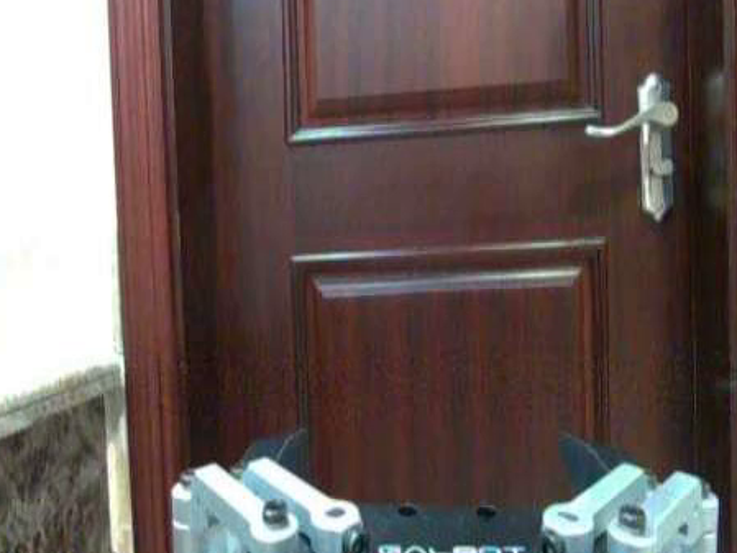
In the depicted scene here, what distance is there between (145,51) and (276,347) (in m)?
0.330

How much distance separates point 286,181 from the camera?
755 mm

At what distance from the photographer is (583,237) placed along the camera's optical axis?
0.696 meters

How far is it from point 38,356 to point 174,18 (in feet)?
1.150

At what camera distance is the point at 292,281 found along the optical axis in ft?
2.482

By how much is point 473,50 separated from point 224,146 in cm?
36.2

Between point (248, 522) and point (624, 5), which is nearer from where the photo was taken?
point (248, 522)

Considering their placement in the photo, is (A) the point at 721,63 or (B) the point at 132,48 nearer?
(A) the point at 721,63

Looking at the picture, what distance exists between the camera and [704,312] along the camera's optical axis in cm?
63.3

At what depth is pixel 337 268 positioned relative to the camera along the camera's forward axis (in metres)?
0.747

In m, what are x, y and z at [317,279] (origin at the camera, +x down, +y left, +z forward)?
(0.003, 0.070, 0.752)

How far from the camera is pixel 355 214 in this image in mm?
742

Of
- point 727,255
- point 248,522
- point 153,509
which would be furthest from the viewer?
point 153,509

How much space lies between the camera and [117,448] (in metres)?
0.683

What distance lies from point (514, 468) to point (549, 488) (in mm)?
49

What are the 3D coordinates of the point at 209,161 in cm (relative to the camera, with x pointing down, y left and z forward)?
(-11.9, 21.9, 75.1)

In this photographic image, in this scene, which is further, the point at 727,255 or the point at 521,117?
the point at 521,117

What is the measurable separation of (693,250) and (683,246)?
1.4cm

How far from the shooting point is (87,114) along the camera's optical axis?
70.6 cm

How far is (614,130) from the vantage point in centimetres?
64.1

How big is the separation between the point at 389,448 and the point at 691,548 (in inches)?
24.11

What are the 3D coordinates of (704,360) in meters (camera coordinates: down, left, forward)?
(0.078, -0.418, 0.633)

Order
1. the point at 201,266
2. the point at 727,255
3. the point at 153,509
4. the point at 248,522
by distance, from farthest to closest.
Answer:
1. the point at 201,266
2. the point at 153,509
3. the point at 727,255
4. the point at 248,522
